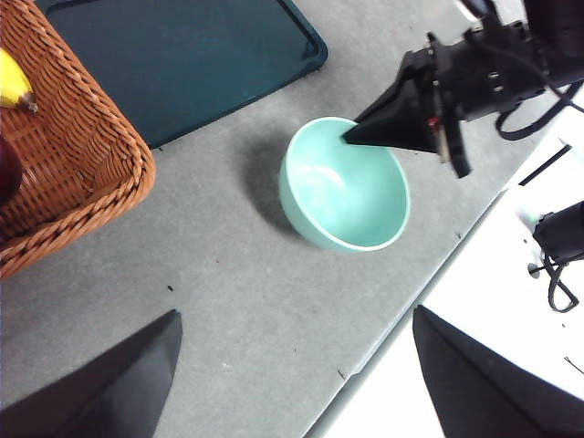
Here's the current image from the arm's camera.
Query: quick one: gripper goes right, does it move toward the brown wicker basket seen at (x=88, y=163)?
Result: no
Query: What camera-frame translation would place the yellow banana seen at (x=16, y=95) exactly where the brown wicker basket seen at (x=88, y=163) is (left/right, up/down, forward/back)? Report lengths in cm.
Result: right by 3.6 cm, down by 4.3 cm, forward by 2.6 cm
